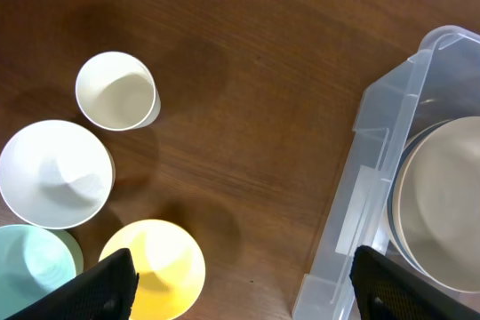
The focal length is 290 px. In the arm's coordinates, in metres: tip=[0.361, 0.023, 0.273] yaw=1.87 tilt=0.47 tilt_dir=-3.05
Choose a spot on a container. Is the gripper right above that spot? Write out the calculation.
Container: at (464, 78)
Spot straight below the gripper: (223, 187)
Gap right in the picture ≈ 0.261 m
Gap up in the picture ≈ 0.127 m
Picture right, in the arm's axes = (cos(yaw), sin(yaw)) = (cos(1.87), sin(1.87)) = (-0.295, 0.956)
Picture up, in the arm's axes = (-sin(yaw), cos(yaw)) = (-0.956, -0.295)
Move = gap right * picture right + gap up * picture up = 0.261 * (-0.295, 0.956) + 0.127 * (-0.956, -0.295) = (-0.198, 0.212) m
Goal = tip + move = (0.361, 0.023) + (-0.198, 0.212) = (0.163, 0.235) m
Distance to move = sqrt((-0.198)^2 + 0.212^2) = 0.290 m
Lined up (within 0.02 m)? 0.290 >= 0.02, so no
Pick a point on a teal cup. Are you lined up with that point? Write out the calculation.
Teal cup: at (21, 260)
Spot straight below the gripper: (223, 187)
Gap right in the picture ≈ -0.250 m
Gap up in the picture ≈ -0.092 m
Picture right, in the arm's axes = (cos(yaw), sin(yaw)) = (cos(1.87), sin(1.87)) = (-0.295, 0.956)
Picture up, in the arm's axes = (-sin(yaw), cos(yaw)) = (-0.956, -0.295)
Move = gap right * picture right + gap up * picture up = -0.250 * (-0.295, 0.956) + (-0.092) * (-0.956, -0.295) = (0.162, -0.212) m
Goal = tip + move = (0.361, 0.023) + (0.162, -0.212) = (0.523, -0.189) m
Distance to move = sqrt(0.162^2 + (-0.212)^2) = 0.267 m
Lined up (within 0.02 m)? 0.267 >= 0.02, so no
